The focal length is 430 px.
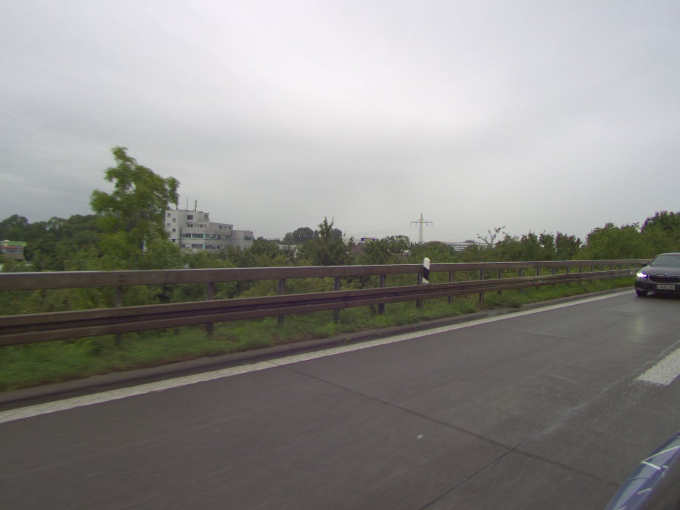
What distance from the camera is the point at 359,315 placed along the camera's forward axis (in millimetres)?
8194

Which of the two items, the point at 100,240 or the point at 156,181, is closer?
the point at 100,240

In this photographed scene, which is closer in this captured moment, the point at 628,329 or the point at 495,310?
the point at 628,329

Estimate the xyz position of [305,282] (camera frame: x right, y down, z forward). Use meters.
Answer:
(-0.98, 0.74, 12.03)

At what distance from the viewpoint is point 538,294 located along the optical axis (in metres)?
13.3

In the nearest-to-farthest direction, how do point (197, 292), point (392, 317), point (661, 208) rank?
point (392, 317), point (197, 292), point (661, 208)

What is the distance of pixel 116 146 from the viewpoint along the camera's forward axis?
8828 millimetres

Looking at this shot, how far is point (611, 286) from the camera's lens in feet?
57.1

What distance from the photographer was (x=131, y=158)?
29.5 ft

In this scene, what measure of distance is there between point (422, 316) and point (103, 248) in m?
6.66

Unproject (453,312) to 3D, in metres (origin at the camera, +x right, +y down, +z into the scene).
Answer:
(2.45, 1.21, 9.59)

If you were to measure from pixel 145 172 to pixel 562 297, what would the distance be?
1222 centimetres

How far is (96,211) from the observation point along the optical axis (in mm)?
9064

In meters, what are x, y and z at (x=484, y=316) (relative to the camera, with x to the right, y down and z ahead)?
(3.20, 1.32, 9.88)

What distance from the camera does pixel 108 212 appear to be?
8.95 meters

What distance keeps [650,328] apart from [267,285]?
8804 mm

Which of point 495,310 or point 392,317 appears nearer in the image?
point 392,317

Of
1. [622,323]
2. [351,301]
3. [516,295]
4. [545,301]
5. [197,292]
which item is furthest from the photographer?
[545,301]

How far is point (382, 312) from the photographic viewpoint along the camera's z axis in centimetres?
913

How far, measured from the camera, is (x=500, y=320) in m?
9.43

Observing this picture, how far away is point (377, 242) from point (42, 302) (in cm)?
3452

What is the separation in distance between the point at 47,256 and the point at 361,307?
19105 mm

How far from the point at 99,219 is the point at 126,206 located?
24.7 inches
